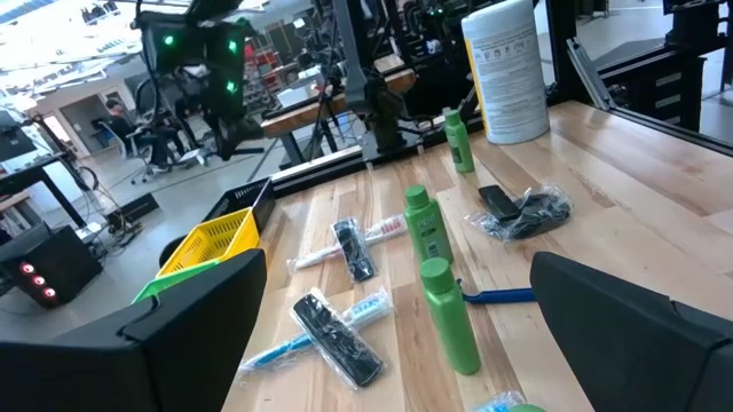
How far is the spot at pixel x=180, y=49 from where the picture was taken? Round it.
0.5 metres
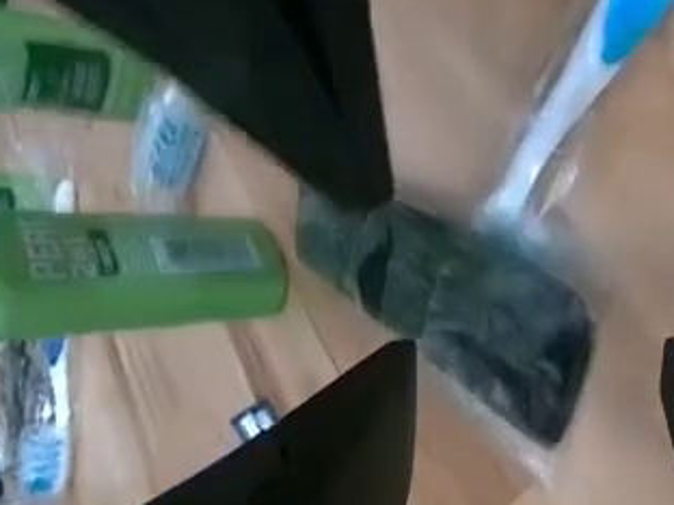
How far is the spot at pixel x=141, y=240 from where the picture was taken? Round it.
0.2 metres
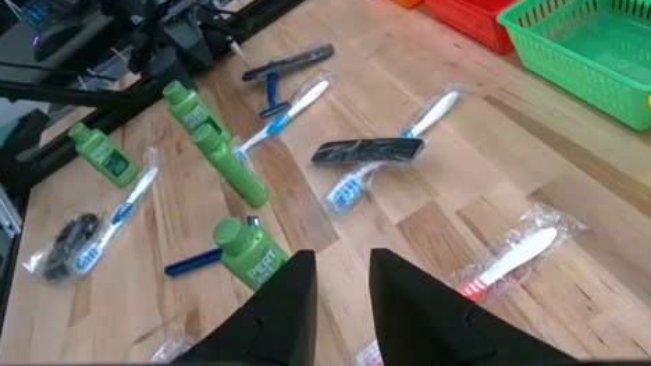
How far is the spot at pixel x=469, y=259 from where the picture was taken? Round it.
0.3 metres
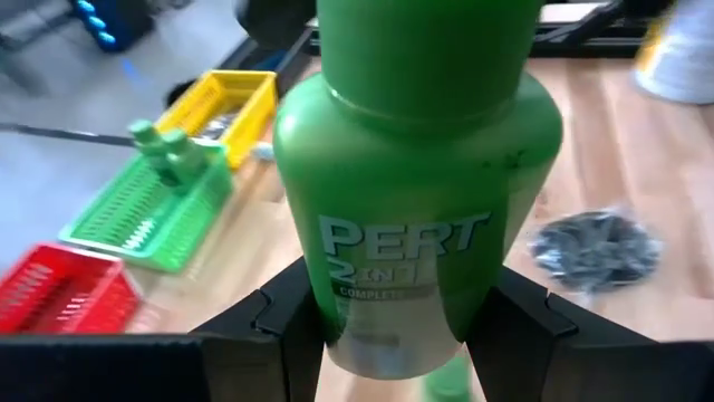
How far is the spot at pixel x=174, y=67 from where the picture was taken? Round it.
2.6 metres
